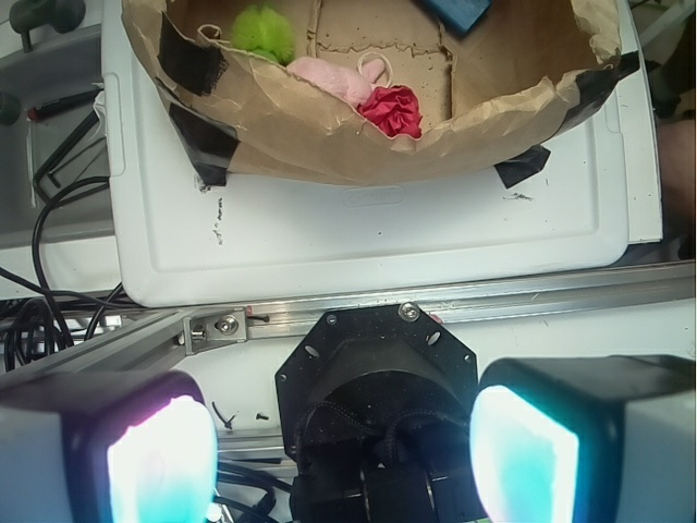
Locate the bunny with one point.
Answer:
(332, 76)

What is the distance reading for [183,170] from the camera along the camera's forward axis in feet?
0.92

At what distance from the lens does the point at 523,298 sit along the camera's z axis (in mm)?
280

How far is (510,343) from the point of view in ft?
0.92

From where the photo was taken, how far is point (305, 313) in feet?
0.93

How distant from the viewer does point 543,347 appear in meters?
0.28

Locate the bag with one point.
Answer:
[359,142]

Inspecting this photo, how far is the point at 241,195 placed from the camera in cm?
27.9
